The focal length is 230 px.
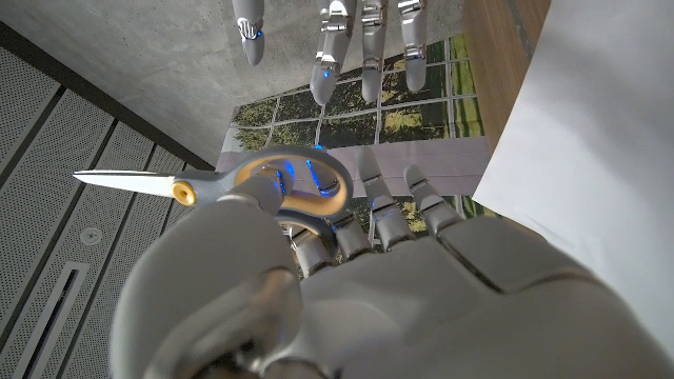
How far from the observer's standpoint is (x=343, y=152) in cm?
71.5

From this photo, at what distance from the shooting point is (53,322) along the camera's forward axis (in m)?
0.920

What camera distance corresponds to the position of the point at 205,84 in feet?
3.374

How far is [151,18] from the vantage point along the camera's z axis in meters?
0.802

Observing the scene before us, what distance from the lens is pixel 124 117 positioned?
1.183 meters

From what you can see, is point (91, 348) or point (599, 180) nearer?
point (599, 180)

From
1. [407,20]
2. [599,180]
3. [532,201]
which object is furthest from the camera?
[532,201]

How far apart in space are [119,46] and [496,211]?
4.297 feet

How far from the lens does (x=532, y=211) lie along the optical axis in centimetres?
26.5

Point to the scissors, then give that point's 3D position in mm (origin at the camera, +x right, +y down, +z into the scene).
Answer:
(297,203), at (-19, 4, 134)

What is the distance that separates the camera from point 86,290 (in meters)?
1.015

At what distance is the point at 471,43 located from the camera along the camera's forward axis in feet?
2.124

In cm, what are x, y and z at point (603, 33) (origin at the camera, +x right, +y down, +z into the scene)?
(18.7, -10.2, 16.1)

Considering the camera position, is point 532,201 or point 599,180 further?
point 532,201

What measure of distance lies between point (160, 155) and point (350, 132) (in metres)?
1.185

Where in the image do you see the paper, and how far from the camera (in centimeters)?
(590, 137), 19.2 centimeters

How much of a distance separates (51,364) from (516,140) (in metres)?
1.584

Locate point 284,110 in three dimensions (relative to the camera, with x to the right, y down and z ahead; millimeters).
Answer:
(-175, -294, 880)

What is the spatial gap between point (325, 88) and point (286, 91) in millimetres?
804
